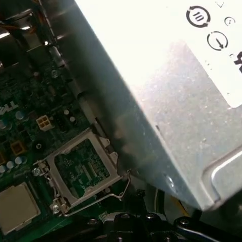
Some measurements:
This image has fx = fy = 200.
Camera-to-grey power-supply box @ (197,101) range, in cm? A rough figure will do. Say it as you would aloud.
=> Five centimetres.
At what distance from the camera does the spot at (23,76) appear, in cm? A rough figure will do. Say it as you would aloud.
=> Nineteen centimetres.
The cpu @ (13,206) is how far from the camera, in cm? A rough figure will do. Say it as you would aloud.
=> Sixteen centimetres.
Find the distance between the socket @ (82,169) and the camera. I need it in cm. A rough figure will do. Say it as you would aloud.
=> Eighteen centimetres.
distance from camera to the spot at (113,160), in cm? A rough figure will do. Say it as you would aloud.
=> Sixteen centimetres.
